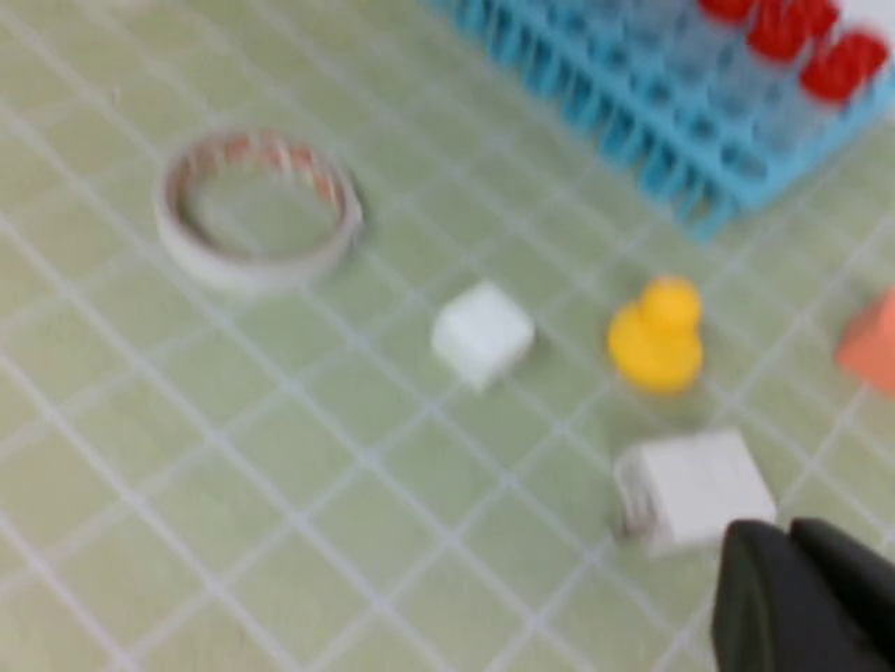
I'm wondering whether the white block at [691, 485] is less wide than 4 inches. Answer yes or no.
Yes.
